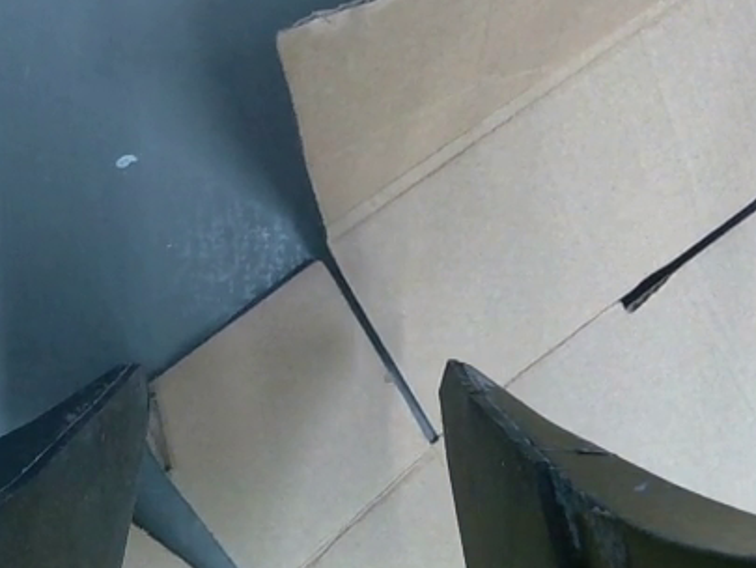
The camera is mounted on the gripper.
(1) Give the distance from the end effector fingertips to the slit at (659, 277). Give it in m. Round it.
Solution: 0.11 metres
